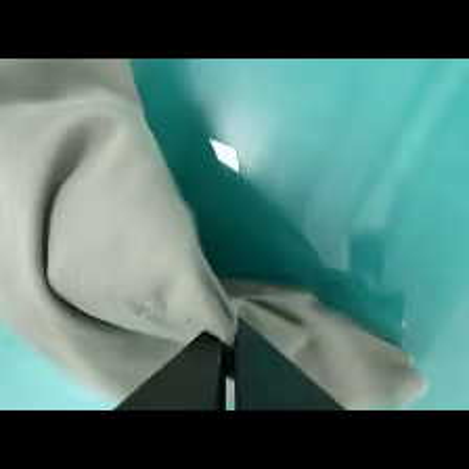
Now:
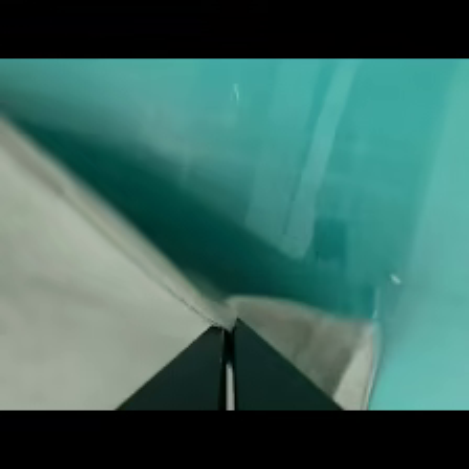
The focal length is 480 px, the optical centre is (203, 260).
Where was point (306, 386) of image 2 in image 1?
on the gripper
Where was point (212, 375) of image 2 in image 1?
on the gripper
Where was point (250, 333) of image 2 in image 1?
on the gripper
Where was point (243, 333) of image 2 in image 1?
on the gripper
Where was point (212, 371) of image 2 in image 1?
on the gripper
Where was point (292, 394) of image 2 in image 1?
on the gripper
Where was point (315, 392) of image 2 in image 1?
on the gripper
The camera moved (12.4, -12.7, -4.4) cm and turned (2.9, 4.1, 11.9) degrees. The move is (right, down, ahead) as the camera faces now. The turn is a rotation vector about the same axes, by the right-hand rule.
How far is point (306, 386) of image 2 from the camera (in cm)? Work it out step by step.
Same point in image 1: it moves with the camera, so can't triangulate
Depth ≈ 11.2 cm
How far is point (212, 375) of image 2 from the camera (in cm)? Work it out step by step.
Same point in image 1: it moves with the camera, so can't triangulate
Depth ≈ 12.4 cm
